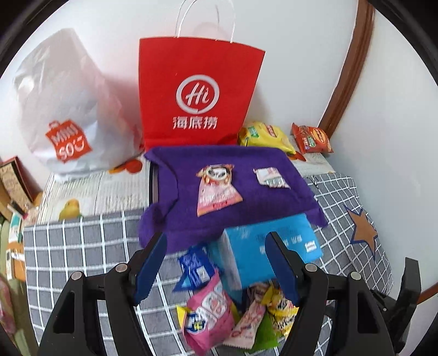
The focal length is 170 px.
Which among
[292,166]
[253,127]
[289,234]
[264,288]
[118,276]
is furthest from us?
[253,127]

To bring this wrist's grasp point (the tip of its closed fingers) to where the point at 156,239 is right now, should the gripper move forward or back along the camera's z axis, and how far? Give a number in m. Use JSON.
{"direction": "back", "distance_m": 0.036}

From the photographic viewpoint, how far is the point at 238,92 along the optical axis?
0.978ft

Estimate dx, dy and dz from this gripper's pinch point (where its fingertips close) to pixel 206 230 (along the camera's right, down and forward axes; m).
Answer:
(-0.013, 0.025, 0.113)

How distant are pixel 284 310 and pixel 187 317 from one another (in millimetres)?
126

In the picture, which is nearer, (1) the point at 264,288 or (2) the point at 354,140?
(1) the point at 264,288

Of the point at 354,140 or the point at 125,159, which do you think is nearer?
the point at 125,159

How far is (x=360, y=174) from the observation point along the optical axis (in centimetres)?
48.5

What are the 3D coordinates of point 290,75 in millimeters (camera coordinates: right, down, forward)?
(244, -372, 412)

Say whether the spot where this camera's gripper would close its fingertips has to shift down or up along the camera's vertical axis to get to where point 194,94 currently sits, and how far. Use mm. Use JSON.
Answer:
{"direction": "up", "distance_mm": 220}

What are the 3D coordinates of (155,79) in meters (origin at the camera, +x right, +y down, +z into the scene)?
(-0.107, -0.196, 0.239)

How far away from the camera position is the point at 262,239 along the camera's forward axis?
0.735 ft

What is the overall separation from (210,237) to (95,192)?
0.832 ft

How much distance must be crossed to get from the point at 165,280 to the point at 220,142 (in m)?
0.32

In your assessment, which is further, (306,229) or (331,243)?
(331,243)

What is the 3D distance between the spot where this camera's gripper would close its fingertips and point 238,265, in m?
0.10

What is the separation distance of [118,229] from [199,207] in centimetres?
15.0

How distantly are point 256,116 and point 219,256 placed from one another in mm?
452

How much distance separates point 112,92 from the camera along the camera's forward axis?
10.08 inches

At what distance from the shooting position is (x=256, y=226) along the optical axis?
0.777 feet

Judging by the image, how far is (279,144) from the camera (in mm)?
457

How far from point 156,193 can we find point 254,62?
0.31 metres

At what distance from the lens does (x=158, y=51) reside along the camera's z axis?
195mm

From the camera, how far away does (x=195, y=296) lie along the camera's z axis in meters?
0.16

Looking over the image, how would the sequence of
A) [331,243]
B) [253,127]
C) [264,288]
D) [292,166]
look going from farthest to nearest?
[253,127] > [292,166] > [331,243] > [264,288]

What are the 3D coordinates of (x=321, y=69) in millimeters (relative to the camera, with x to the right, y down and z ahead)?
(379, -436, 397)

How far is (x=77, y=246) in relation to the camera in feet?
0.67
